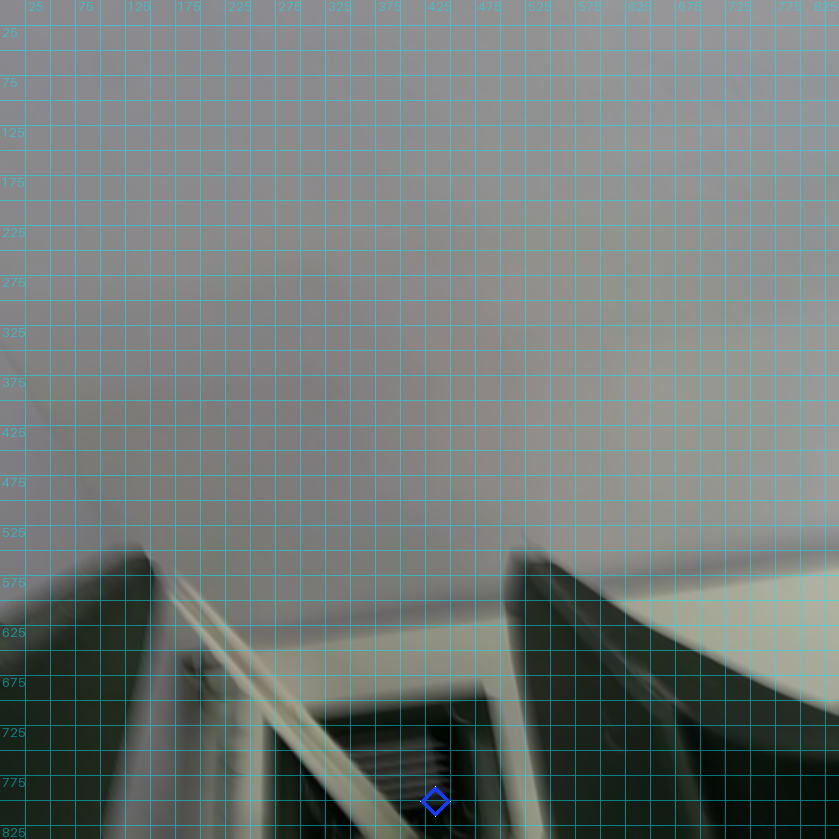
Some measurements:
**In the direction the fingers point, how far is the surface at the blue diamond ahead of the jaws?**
65 millimetres

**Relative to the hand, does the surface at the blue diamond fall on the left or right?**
Right

